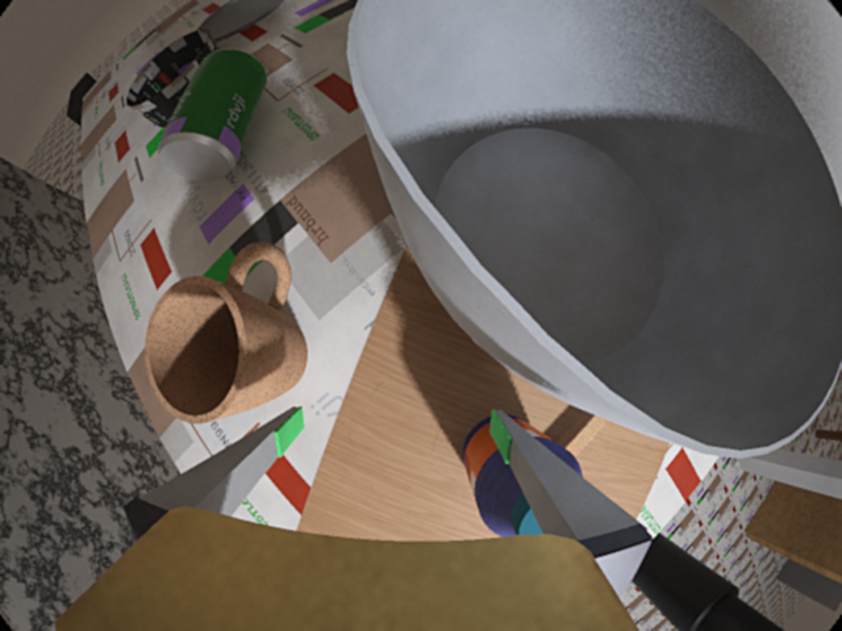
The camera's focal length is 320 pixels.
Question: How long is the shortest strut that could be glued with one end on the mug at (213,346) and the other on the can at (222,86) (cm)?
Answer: 11.0

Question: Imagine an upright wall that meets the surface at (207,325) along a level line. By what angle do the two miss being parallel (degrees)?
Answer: 4

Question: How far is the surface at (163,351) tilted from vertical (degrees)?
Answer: 1

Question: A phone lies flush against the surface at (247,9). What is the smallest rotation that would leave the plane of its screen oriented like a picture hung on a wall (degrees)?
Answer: 90

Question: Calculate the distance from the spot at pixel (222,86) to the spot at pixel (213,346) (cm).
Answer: 20.6

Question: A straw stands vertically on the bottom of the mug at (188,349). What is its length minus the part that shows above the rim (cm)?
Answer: 8.6

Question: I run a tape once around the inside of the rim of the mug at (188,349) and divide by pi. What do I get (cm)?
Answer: 6.4

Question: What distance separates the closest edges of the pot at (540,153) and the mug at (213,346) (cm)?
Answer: 7.4

